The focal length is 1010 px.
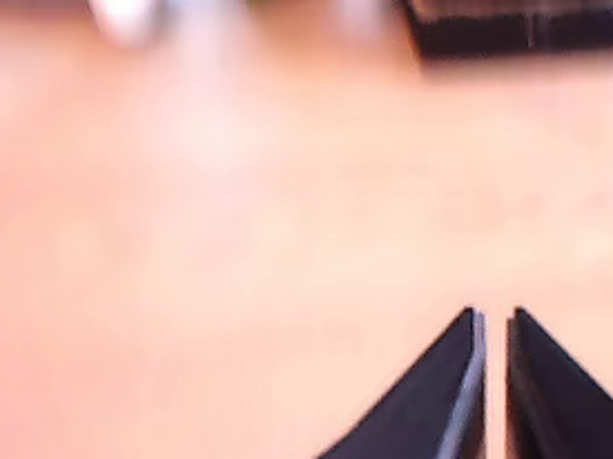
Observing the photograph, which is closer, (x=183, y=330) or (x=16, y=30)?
(x=183, y=330)

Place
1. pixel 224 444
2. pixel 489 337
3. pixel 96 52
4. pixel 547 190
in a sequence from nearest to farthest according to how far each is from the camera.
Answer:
pixel 489 337 < pixel 224 444 < pixel 547 190 < pixel 96 52

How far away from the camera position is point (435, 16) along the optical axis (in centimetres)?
44.2

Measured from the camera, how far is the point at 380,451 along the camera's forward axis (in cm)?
9.5

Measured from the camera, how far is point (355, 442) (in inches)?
3.82

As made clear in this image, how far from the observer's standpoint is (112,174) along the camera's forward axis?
0.418 m

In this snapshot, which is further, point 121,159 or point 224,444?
point 121,159

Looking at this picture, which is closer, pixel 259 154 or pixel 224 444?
pixel 224 444

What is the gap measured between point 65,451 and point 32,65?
23.7 centimetres

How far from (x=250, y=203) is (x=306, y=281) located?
0.168 feet

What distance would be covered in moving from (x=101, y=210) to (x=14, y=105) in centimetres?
9.5

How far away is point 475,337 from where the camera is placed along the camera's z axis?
12.0cm

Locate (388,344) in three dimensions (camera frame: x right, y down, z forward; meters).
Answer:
(0.027, 0.037, 0.332)

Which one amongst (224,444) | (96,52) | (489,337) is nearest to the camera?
(489,337)

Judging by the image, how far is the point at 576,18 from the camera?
44.2 centimetres

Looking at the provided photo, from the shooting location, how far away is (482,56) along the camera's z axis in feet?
1.504

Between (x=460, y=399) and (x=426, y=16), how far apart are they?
359mm

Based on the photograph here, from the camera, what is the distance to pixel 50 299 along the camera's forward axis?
14.28 inches

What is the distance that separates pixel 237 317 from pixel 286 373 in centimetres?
3.1

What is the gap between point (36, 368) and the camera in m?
0.338

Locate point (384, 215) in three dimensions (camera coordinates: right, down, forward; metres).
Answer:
(0.029, -0.005, 0.386)

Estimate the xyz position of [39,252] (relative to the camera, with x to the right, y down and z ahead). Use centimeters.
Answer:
(-9.3, 0.7, 38.3)

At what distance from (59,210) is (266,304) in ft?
0.321
